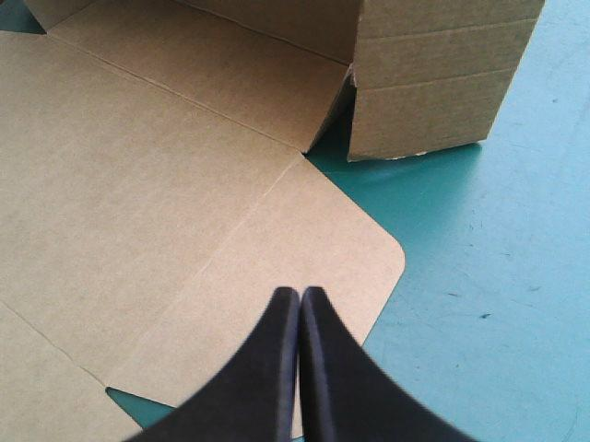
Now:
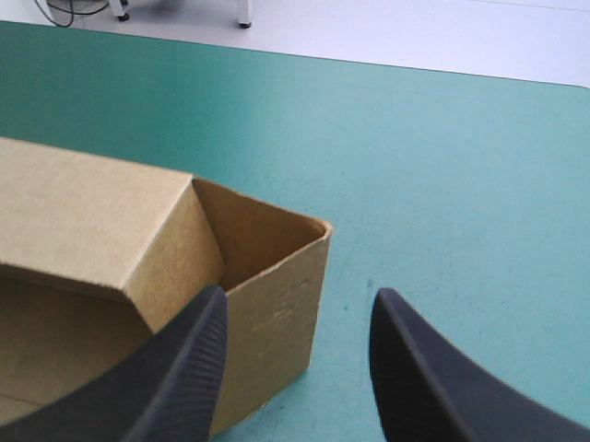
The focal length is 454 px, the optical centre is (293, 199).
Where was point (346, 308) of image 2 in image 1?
[554, 100]
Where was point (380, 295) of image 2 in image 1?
on the gripper
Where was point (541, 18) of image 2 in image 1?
out of view
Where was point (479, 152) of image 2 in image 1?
out of view
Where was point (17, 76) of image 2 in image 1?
out of view
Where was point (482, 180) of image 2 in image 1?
out of view
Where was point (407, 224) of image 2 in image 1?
out of view
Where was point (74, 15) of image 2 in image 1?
out of view
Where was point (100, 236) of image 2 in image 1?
out of view
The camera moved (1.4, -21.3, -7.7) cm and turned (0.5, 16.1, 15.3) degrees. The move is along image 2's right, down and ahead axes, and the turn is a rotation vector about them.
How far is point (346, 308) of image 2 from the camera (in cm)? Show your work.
In image 1: (554, 100)
Lens distortion: small
Without the rotation = (554, 100) rotated by (-0.5, -16.1, -15.3) degrees = (376, 71)
Shift in y = 71 - 308 = -237 px
Pixels from centre = 71 - 199 = -128 px
Depth = (focal length × move down - pixels from centre × move ahead) / shift = (454 × (-21.3) - (-128) × (-7.7)) / (-237) = (-9670.2 - 985.6) / (-237) = -10655.8 / (-237) = 45.0 cm
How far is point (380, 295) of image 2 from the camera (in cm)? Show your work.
In image 1: it moves with the camera, so can't triangulate
Depth ≈ 11.4 cm
